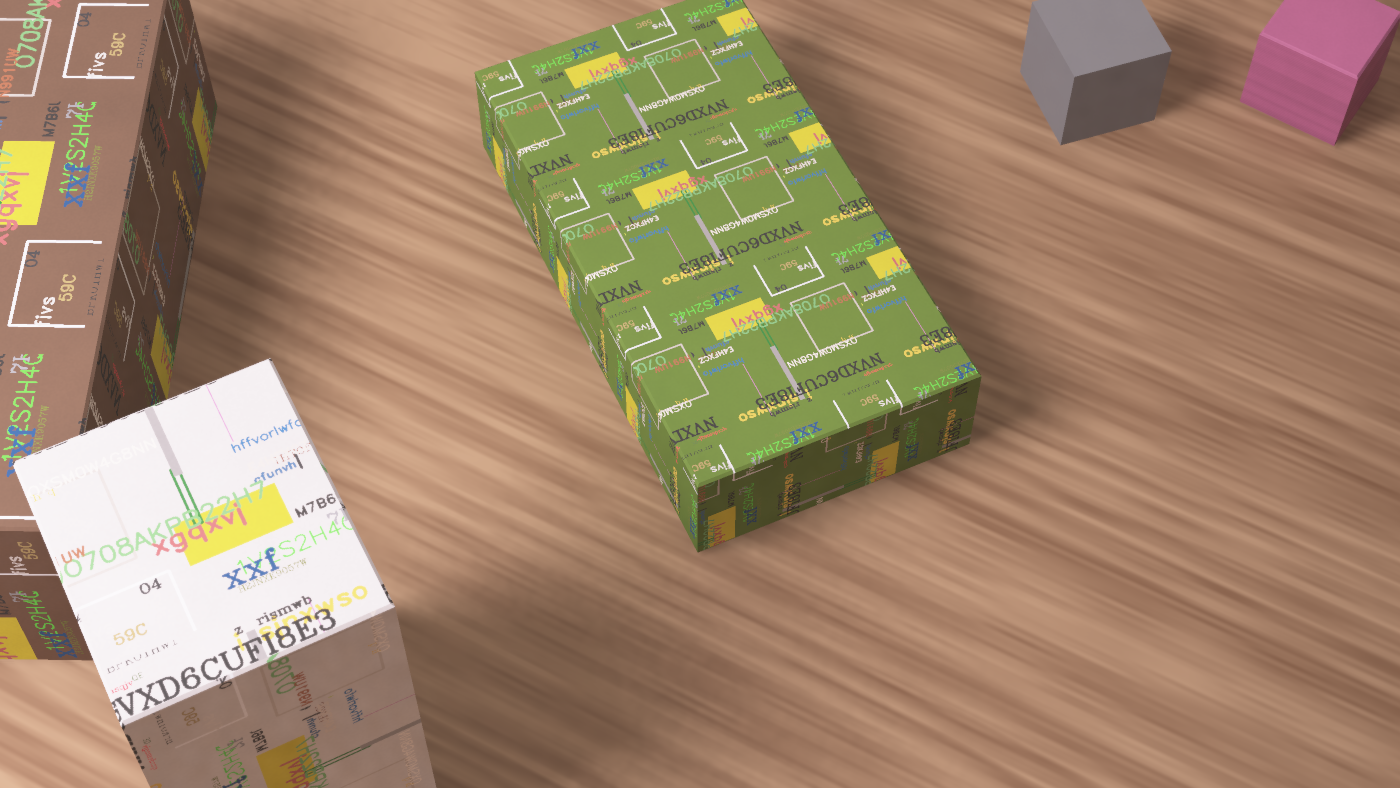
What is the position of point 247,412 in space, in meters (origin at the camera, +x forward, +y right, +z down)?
(0.545, -0.106, 0.004)

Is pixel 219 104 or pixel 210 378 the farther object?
pixel 219 104

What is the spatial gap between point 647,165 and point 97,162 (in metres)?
0.162

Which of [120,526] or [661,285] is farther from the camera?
[661,285]

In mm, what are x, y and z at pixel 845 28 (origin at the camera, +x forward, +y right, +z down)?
(790, 50, -124)

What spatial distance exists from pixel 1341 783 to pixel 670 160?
26.7cm

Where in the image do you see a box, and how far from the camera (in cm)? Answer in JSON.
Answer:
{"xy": [724, 266], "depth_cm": 68.7}

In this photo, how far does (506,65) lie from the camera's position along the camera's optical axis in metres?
0.731

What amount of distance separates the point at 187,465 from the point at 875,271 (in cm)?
23.3

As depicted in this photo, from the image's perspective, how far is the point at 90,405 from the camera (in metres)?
0.619

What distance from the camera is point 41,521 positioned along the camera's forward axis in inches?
20.80

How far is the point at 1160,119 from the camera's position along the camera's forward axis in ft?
2.520

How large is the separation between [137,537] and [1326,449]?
1.179ft

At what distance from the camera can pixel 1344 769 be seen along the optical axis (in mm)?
640

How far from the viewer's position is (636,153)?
71.1 cm

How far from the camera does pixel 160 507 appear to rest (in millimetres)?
530

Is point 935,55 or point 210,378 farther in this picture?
point 935,55

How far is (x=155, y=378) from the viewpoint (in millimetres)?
690
